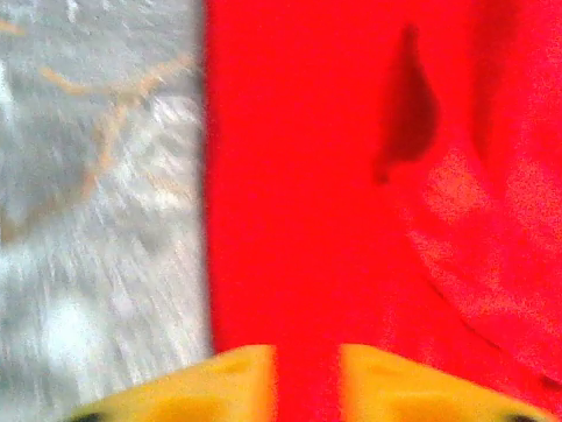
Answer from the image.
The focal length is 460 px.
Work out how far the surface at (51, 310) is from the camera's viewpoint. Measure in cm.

11.9 cm

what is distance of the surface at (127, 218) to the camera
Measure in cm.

12.5 cm

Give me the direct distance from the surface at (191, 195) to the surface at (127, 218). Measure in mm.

19 mm

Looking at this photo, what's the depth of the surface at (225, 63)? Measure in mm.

133 mm

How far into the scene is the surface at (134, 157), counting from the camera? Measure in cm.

12.4 cm

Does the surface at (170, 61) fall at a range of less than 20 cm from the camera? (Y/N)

Y

